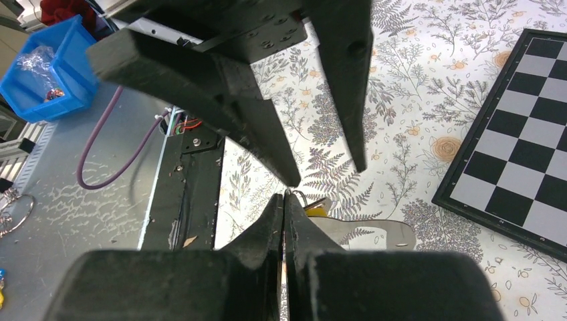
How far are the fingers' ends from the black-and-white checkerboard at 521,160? approx 32.5 centimeters
